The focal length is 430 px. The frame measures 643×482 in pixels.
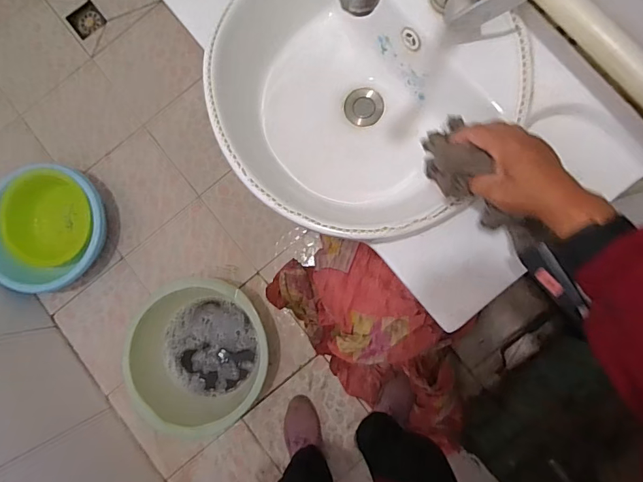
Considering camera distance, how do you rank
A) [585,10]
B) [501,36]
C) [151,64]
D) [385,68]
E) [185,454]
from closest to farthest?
[585,10] → [501,36] → [385,68] → [185,454] → [151,64]

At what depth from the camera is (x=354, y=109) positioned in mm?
685

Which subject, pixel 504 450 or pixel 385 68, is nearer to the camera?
pixel 385 68

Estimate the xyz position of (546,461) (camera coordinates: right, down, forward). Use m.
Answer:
(0.363, 0.355, 0.709)

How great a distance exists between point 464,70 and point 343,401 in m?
0.960

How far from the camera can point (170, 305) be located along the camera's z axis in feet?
3.897

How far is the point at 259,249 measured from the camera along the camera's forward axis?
50.50 inches

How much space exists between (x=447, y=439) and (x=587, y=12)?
3.395 ft

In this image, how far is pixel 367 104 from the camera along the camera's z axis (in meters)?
0.681

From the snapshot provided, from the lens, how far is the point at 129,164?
1329 mm

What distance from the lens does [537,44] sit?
1.731ft

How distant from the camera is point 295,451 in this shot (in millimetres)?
1148

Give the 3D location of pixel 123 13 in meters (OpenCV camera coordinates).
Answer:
(-0.646, -0.741, 1.388)

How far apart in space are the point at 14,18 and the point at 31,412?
48.57 inches

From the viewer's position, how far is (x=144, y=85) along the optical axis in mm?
1350

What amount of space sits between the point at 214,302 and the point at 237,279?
0.300 feet

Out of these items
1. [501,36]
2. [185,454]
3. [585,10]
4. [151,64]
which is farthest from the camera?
[151,64]

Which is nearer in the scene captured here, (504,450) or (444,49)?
(444,49)

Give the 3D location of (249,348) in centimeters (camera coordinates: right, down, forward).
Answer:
(-20.3, 30.2, 121.9)

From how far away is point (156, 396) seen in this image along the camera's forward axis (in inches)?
47.32

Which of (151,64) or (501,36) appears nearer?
(501,36)

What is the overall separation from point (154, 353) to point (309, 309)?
440 mm

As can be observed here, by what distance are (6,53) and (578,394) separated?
181.4 centimetres
